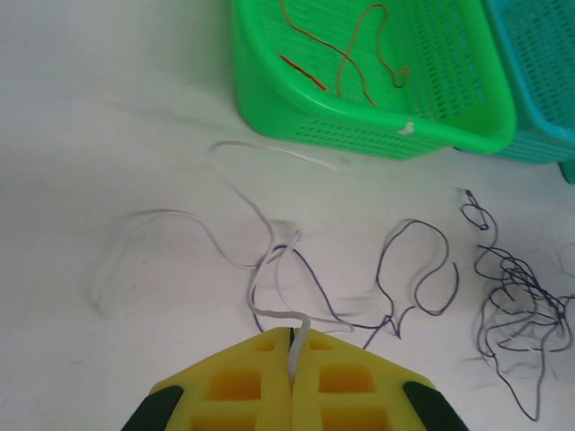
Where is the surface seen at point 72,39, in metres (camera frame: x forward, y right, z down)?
(0.242, -0.149, -0.121)

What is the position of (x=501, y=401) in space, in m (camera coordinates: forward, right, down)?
(0.328, 0.201, 0.176)

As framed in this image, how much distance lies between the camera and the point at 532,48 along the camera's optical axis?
1.747 ft

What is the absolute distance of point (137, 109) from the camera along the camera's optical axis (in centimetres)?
24.9

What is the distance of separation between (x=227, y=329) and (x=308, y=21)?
310 mm

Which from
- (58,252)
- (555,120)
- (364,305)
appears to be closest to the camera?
(58,252)

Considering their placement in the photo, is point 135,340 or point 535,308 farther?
point 535,308

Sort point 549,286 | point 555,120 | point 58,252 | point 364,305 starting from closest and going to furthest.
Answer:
point 58,252 → point 364,305 → point 549,286 → point 555,120

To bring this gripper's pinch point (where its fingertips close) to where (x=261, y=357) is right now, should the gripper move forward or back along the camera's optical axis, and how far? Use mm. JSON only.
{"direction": "back", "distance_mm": 19}

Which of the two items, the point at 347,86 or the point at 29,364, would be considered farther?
the point at 347,86

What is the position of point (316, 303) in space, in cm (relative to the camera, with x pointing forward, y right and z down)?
(26.8, 2.2, 6.8)

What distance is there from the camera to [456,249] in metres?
0.367

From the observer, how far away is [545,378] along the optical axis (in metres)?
0.369

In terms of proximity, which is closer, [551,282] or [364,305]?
[364,305]

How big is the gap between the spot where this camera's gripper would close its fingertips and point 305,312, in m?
0.173

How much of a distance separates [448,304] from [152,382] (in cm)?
26.8

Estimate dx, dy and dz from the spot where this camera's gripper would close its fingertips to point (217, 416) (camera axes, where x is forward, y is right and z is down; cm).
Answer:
(-3.4, -1.3, -0.1)

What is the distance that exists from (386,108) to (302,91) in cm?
20.9

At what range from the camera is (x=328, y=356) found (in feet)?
0.245

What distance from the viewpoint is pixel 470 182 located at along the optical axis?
0.417 m

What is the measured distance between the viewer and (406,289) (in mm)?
316

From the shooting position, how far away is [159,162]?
24.4 centimetres

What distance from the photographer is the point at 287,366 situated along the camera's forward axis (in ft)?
0.231

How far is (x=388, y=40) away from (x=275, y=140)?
0.223 m

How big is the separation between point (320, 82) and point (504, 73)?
0.567ft

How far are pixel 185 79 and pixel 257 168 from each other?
0.089 m

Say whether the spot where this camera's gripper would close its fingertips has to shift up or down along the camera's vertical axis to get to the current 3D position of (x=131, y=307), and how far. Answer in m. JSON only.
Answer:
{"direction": "down", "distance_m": 0.020}
